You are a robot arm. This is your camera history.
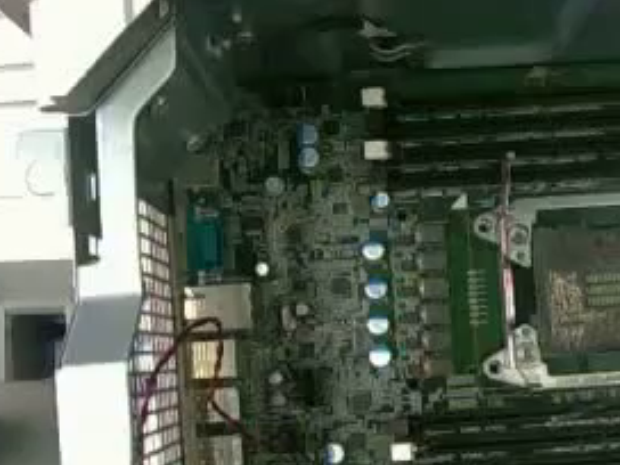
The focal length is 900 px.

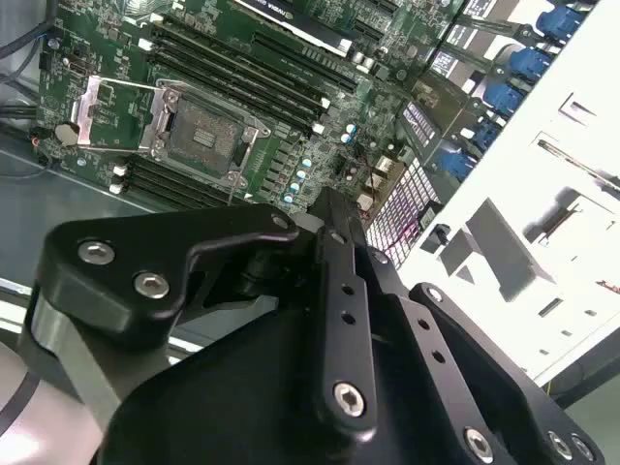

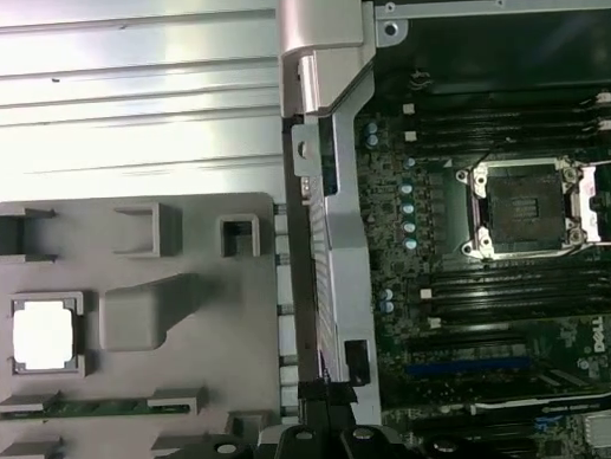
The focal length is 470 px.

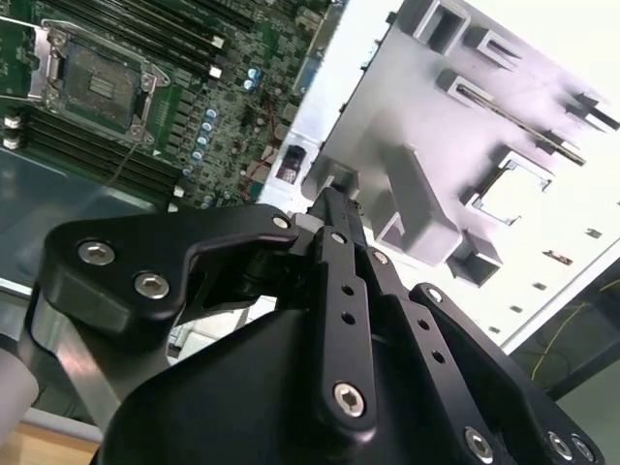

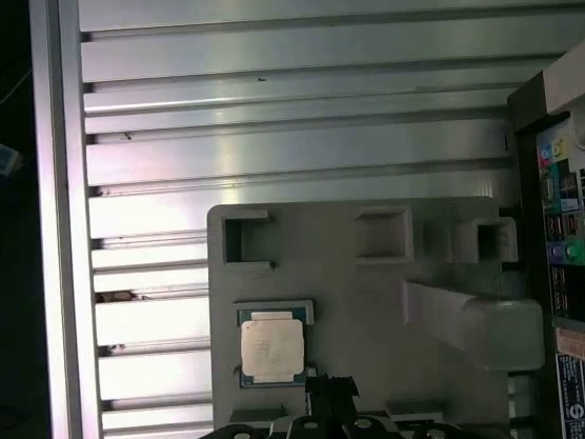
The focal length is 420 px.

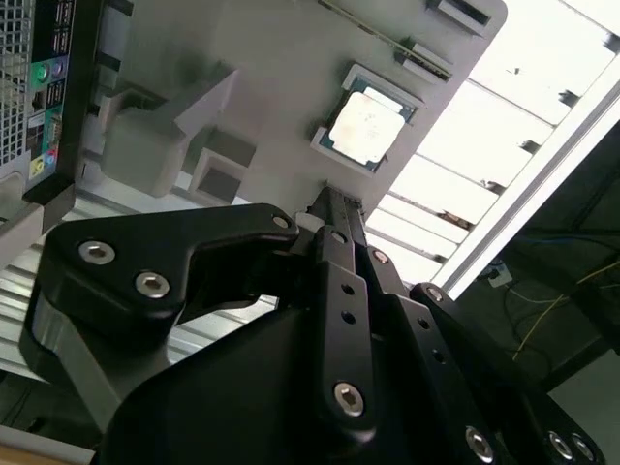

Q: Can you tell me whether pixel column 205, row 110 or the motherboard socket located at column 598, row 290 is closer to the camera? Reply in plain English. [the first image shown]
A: Out of pixel column 205, row 110 and the motherboard socket located at column 598, row 290, closest to the camera is pixel column 205, row 110.
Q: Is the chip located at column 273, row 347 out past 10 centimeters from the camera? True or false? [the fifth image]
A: True.
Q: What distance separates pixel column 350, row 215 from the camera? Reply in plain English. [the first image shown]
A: Looking through the camera, pixel column 350, row 215 is about 36.2 centimeters away.
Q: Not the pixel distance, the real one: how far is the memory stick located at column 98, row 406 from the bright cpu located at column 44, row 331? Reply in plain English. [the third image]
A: The straight-line distance between the memory stick located at column 98, row 406 and the bright cpu located at column 44, row 331 is 6.9 centimeters.
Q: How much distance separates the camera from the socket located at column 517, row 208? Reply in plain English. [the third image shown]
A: The distance from the camera to the socket located at column 517, row 208 is 35.7 centimeters.
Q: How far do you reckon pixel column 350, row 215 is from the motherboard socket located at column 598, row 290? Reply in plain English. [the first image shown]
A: The motherboard socket located at column 598, row 290 lies at a distance from pixel column 350, row 215 of about 10.3 centimeters.
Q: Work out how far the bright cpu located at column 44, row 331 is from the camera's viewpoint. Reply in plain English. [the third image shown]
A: By my estimate, the bright cpu located at column 44, row 331 is 34.0 centimeters from the camera.
